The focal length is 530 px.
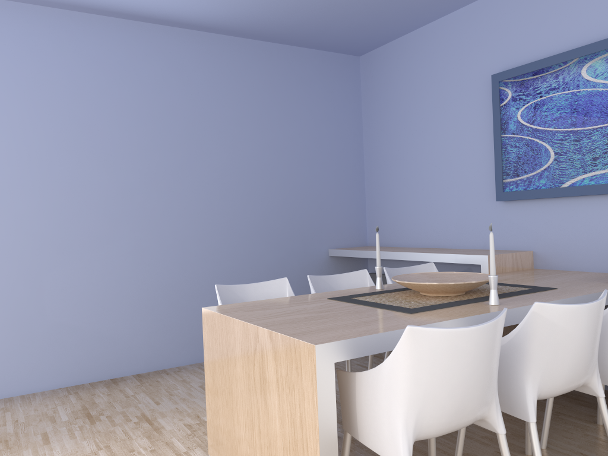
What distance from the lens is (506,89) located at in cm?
365

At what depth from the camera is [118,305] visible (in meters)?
3.94

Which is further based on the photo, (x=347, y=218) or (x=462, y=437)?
(x=347, y=218)

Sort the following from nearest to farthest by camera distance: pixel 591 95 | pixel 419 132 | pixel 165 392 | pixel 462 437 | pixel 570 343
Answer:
pixel 570 343
pixel 462 437
pixel 591 95
pixel 165 392
pixel 419 132

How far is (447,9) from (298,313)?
9.75ft

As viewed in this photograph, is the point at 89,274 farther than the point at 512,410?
Yes

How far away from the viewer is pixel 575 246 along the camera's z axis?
3.35 m

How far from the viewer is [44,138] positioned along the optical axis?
3.70m

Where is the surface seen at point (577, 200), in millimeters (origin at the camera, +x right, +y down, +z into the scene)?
(1725, -174, 3323)

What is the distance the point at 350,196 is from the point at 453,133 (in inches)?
48.9

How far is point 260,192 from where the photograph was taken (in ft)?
15.0

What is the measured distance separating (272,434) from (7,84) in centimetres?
306

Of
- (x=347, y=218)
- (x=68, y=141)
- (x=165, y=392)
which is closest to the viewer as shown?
(x=165, y=392)

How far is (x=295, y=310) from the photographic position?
7.52ft

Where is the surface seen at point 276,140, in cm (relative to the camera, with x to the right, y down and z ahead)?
(-24, -77, 466)

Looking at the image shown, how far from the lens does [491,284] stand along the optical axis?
7.31ft

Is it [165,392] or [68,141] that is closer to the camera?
[165,392]

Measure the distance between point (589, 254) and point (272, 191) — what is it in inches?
98.7

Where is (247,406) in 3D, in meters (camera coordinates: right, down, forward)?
(-0.22, 0.71, 2.09)

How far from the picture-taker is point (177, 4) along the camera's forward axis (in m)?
3.77

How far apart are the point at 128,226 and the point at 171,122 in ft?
2.93

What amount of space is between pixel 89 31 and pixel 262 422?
320 centimetres

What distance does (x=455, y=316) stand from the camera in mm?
2006
